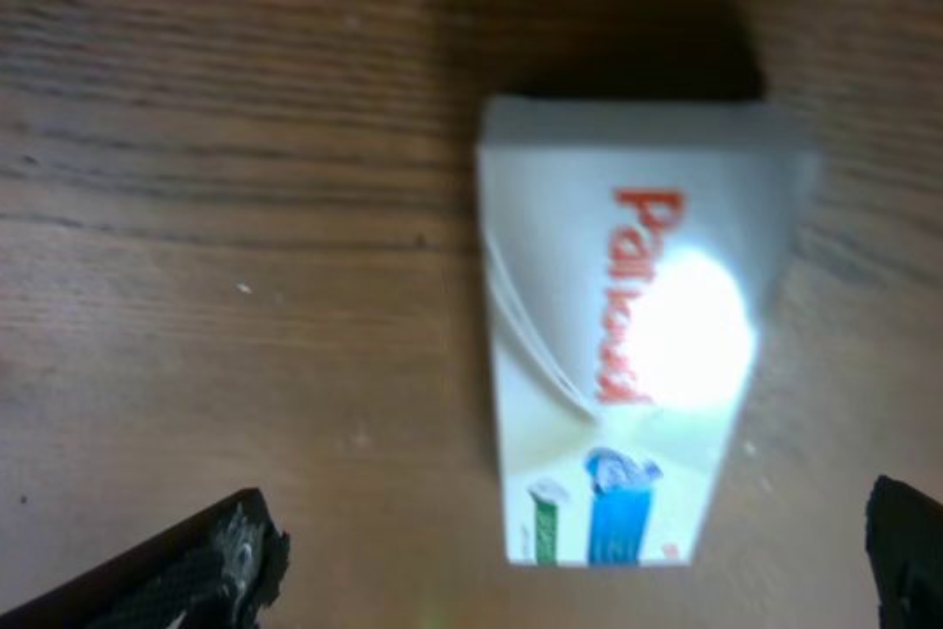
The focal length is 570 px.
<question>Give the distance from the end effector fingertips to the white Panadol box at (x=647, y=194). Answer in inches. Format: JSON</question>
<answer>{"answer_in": 2.2}</answer>
